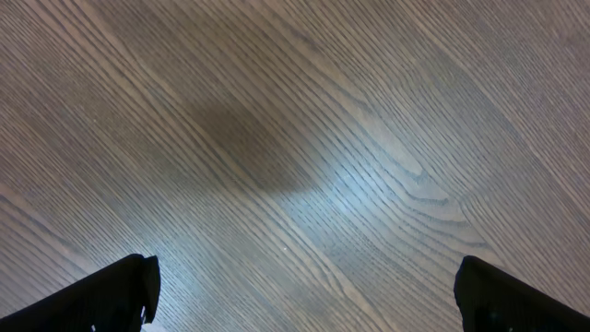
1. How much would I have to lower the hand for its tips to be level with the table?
The tips are 18.0 centimetres up.
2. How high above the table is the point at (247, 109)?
It's 0.0 centimetres up.
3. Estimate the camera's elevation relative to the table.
It's 27.1 centimetres up.
